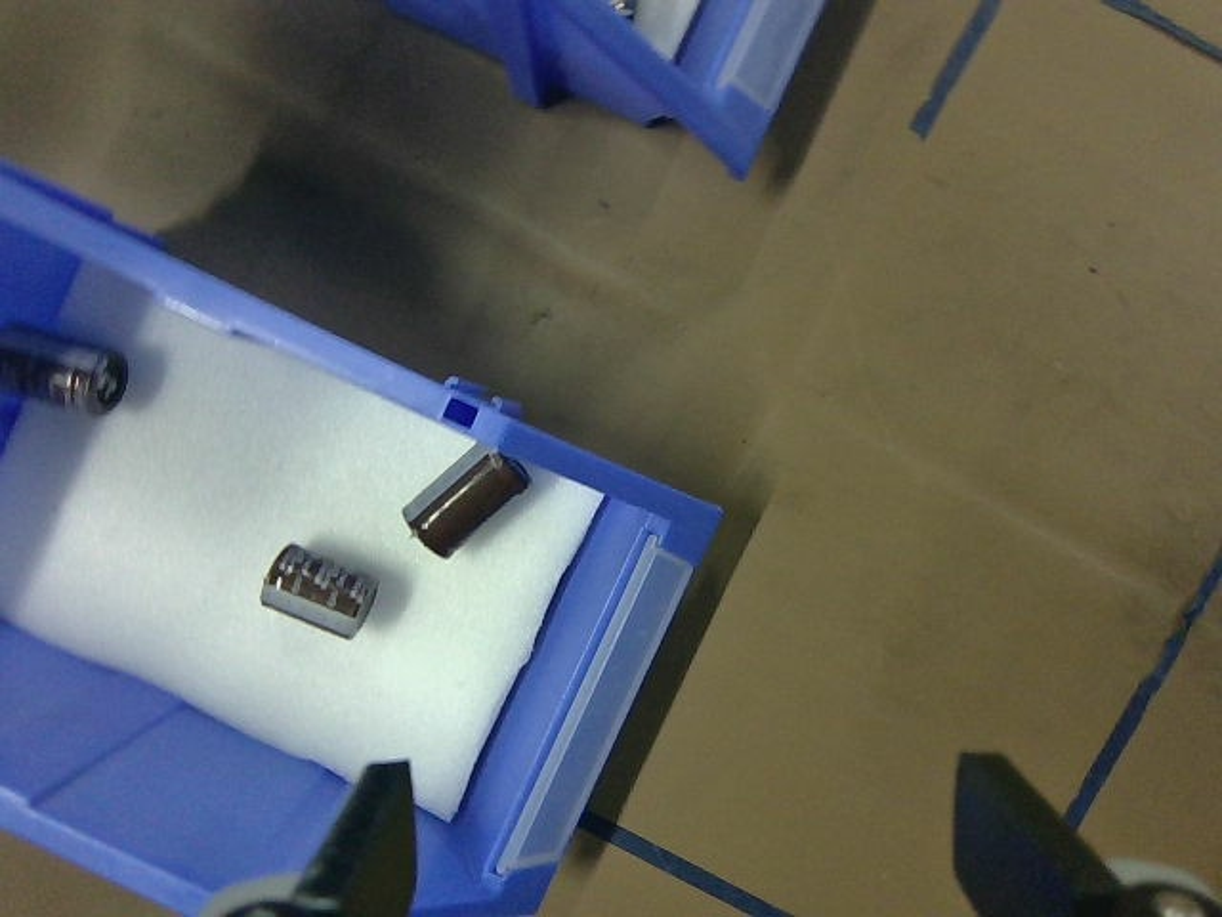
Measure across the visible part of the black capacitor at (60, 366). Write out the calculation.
Actual size ≈ 2.7 cm
Edge pixels: (52, 402), (67, 341)
Size in pixels = √((67 - 52)² + (402 - 341)²) = 63 px
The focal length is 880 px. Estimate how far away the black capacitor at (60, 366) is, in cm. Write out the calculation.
Depth = focal length × actual size / size in pixels = 880 × 2.7 / 63 = 37.7 cm
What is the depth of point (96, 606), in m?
0.404
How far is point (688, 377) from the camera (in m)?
0.431
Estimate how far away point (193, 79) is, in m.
0.423
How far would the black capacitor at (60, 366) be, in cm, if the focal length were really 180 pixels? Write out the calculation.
Depth = focal length × actual size / size in pixels = 180 × 2.7 / 63 = 7.7 cm
